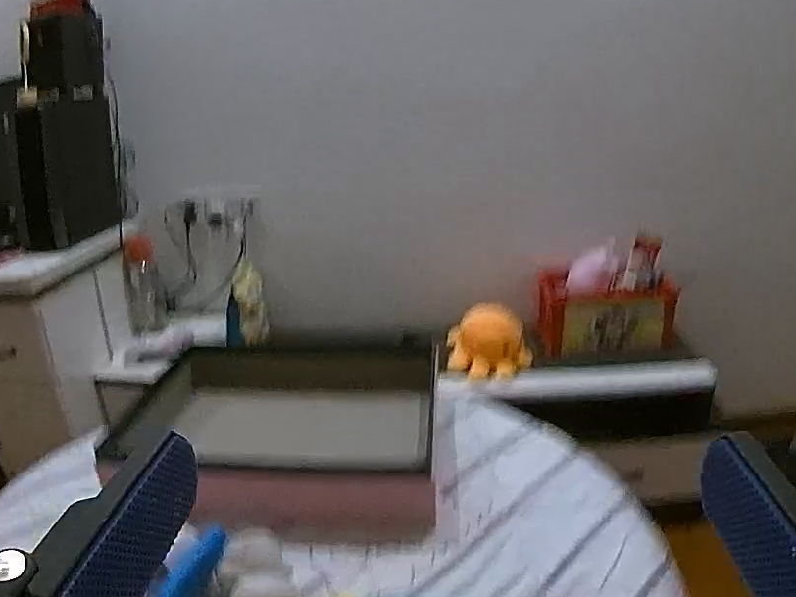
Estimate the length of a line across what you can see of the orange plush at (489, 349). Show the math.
Physical size ≈ 17.6 cm
Edge pixels: (489, 302), (489, 382)
Apparent size = 382 - 302 = 80 px
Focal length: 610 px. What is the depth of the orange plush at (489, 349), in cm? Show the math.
Depth = focal length · physical size / apparent size = 610 · 17.6 / 80 = 134.2 cm
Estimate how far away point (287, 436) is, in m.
0.53
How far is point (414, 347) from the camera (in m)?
0.61
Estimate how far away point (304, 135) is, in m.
1.47
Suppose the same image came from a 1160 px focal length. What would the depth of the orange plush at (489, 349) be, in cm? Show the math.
Depth = focal length · physical size / apparent size = 1160 · 17.6 / 80 = 255.2 cm
